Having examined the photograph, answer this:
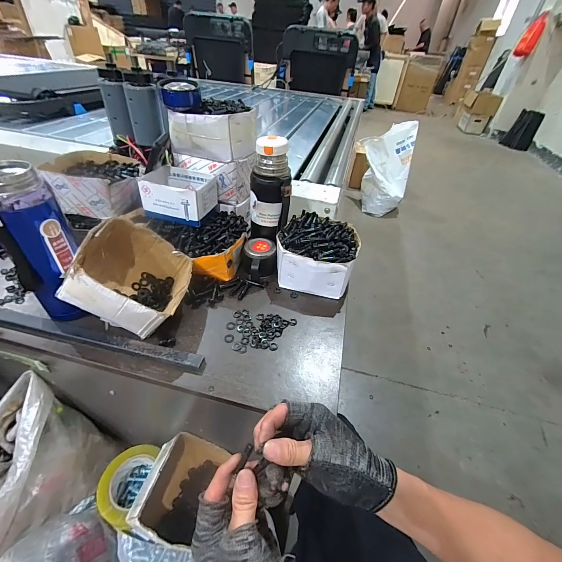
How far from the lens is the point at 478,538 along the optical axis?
0.958 ft

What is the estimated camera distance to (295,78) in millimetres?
1990

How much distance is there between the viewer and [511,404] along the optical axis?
3.648 feet

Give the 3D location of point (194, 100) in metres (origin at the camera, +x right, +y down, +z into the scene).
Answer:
(-0.152, -0.314, 0.497)

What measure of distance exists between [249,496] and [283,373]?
152 mm

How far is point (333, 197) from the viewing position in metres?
0.710

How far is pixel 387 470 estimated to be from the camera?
0.961 ft

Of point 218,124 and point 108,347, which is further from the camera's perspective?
point 218,124

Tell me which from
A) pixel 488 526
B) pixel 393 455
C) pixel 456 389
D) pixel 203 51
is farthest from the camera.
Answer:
pixel 203 51

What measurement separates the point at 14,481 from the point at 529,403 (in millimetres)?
1542

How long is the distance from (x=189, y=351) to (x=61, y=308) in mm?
211

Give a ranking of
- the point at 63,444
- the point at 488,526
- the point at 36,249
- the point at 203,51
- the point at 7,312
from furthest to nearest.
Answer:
the point at 203,51 > the point at 63,444 > the point at 7,312 > the point at 36,249 > the point at 488,526

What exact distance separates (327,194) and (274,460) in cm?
60.5

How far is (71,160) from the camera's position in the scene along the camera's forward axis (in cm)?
60.0

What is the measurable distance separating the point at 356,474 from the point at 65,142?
1.163m

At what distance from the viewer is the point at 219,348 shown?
1.427 feet

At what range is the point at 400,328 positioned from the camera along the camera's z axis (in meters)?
1.372

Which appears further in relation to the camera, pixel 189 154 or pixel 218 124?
pixel 189 154

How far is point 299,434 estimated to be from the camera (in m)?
0.325

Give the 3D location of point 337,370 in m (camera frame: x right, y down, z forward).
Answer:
(0.082, 0.129, 0.409)

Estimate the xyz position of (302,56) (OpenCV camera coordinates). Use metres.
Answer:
(0.144, -1.495, 1.896)

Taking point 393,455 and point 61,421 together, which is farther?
point 393,455

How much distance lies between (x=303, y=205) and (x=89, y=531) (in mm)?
881
